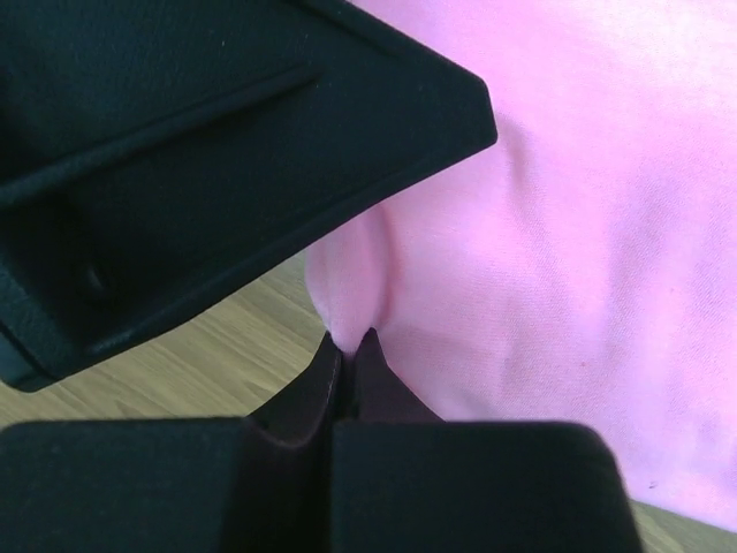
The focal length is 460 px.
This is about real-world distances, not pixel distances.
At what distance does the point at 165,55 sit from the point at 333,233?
0.259ft

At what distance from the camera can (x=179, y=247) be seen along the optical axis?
0.070m

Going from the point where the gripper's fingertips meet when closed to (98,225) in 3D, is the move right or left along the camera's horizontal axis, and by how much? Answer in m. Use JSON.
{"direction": "left", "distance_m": 0.034}

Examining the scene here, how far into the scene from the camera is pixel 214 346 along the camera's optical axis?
221 millimetres

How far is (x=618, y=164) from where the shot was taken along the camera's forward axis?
0.444 feet

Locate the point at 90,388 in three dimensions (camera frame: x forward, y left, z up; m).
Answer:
(0.260, 0.162, -0.063)

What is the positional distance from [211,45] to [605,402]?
15.6 centimetres

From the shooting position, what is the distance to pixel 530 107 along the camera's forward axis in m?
0.134

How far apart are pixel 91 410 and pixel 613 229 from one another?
28.6 cm

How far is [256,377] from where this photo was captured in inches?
8.64

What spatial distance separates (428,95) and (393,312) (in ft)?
0.295

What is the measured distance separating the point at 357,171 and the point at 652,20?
0.350ft

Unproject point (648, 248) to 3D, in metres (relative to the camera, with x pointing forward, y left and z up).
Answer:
(0.140, -0.086, 0.010)

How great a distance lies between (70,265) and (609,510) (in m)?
0.067

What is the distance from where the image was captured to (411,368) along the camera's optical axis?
6.42 inches

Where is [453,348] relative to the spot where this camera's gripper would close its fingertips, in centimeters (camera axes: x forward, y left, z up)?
(1.0, -3.4, -0.5)

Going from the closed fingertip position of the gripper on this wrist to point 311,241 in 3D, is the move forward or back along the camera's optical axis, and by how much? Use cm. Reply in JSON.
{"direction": "back", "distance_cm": 7.5}

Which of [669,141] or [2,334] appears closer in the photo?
[2,334]

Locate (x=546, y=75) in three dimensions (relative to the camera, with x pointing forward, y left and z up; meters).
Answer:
(0.132, -0.051, 0.060)

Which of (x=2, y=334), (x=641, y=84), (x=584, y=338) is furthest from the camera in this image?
(x=584, y=338)

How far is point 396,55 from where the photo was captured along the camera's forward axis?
72mm

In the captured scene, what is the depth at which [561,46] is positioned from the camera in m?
0.129

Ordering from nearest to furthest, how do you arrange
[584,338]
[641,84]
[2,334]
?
[2,334], [641,84], [584,338]

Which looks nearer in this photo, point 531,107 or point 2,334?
point 2,334

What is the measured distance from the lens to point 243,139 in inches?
2.68

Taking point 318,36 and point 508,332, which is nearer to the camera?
point 318,36

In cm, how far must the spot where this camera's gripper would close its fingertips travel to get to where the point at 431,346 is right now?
2.9
